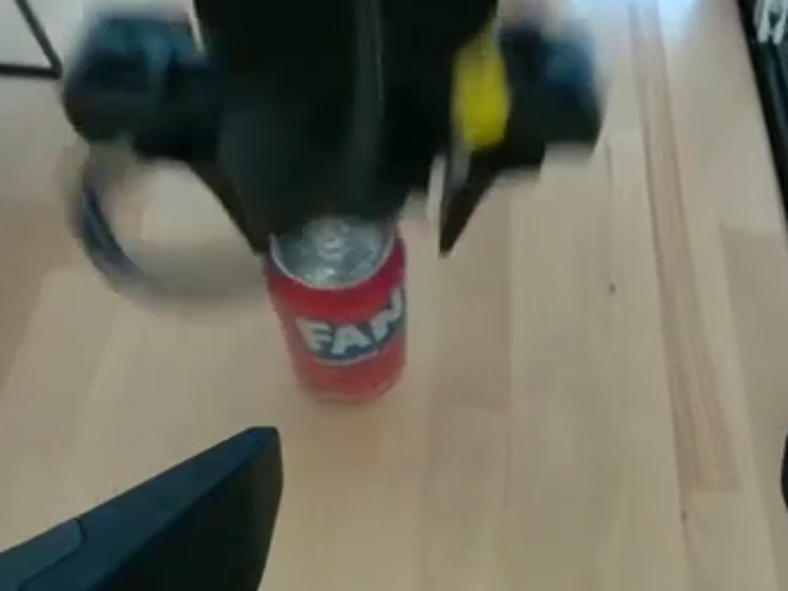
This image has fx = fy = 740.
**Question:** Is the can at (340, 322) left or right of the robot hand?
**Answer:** left

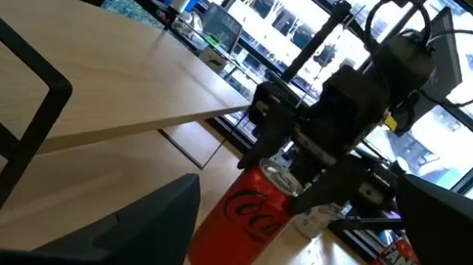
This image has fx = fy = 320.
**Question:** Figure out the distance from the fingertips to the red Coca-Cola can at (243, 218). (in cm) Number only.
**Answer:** 18.1

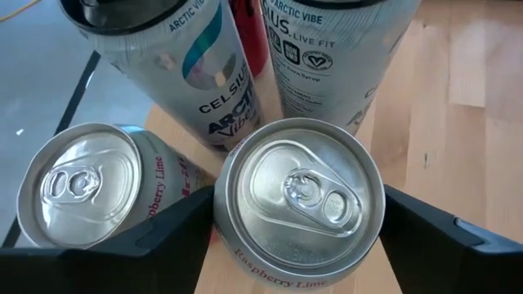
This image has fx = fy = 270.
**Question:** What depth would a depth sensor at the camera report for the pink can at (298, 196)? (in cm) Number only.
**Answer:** 8.8

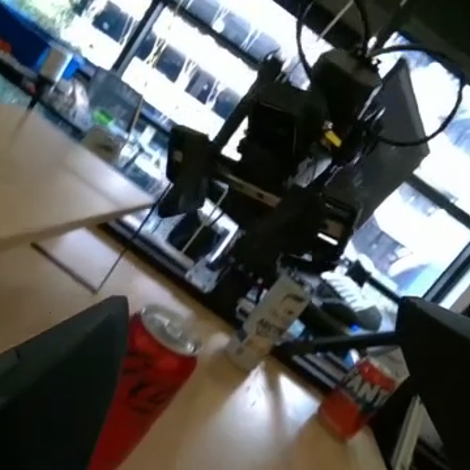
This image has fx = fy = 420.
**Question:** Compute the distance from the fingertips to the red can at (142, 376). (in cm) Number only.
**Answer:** 20.2

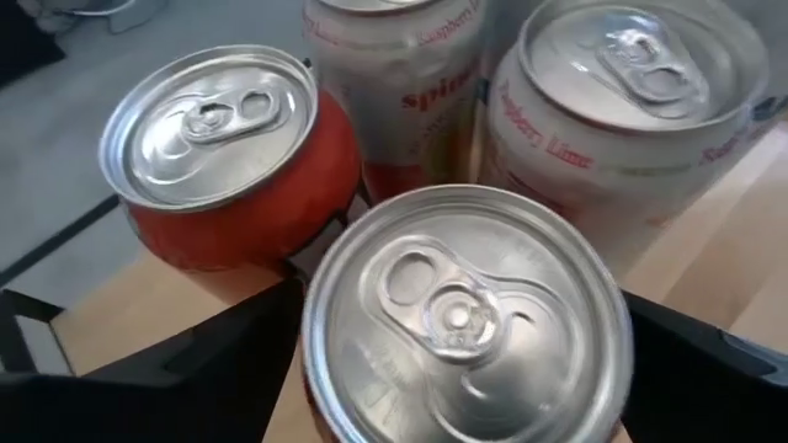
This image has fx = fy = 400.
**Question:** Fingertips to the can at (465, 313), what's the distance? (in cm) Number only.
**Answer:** 4.2

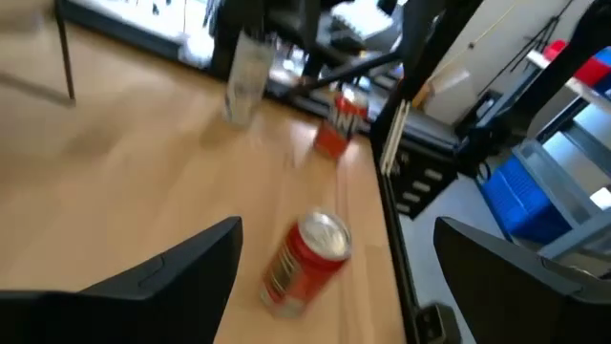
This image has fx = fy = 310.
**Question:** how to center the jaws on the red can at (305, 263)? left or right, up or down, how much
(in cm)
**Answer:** left by 1.3, down by 11.1

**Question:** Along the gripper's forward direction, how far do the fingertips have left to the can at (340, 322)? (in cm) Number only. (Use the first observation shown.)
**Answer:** 22.0

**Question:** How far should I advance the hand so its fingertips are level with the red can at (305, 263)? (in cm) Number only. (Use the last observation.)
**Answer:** 13.4

